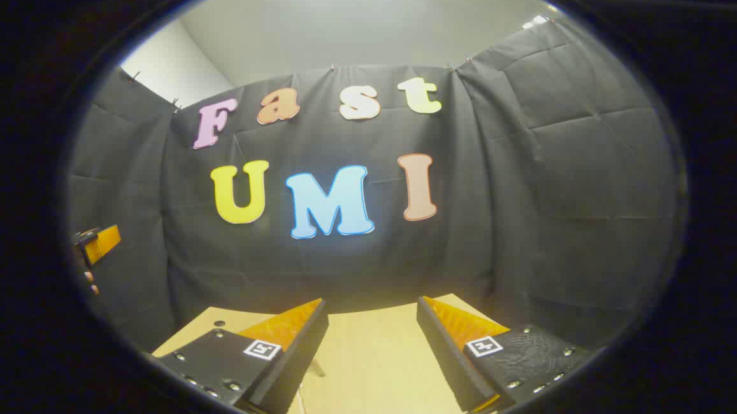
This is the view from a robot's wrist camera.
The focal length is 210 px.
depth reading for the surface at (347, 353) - 45.0 cm
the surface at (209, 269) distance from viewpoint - 74.7 cm
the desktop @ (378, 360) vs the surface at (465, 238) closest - the desktop @ (378, 360)
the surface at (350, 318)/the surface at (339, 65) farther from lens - the surface at (339, 65)
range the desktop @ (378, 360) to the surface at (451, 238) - 61.1 cm
